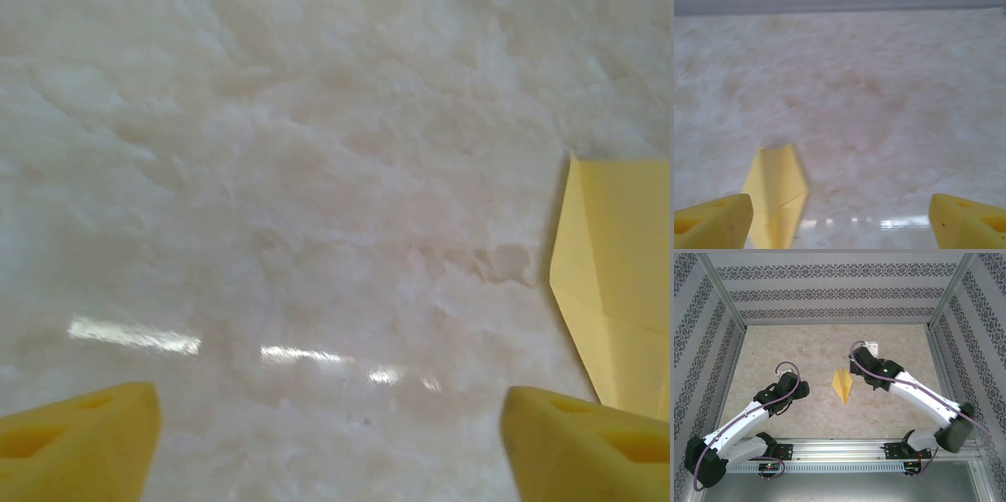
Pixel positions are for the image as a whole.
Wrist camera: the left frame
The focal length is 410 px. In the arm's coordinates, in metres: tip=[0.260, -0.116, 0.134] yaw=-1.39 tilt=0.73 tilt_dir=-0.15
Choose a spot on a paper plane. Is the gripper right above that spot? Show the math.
Paper plane: at (617, 282)
Spot straight below the gripper: (261, 375)
Gap right in the image ≈ 0.222 m
Gap up in the image ≈ 0.055 m
Image right, in the arm's axes = (cos(yaw), sin(yaw)) = (cos(-1.39), sin(-1.39)) = (0.180, -0.984)
Image up, in the arm's axes = (-sin(yaw), cos(yaw)) = (0.984, 0.180)
Move = gap right * image right + gap up * image up = 0.222 * (0.180, -0.984) + 0.055 * (0.984, 0.180) = (0.094, -0.209) m
New position = tip + move = (0.260, -0.116) + (0.094, -0.209) = (0.354, -0.325) m
Length of the move = sqrt(0.094^2 + (-0.209)^2) = 0.229 m
Lined up (within 0.02 m)? 0.229 >= 0.02, so no
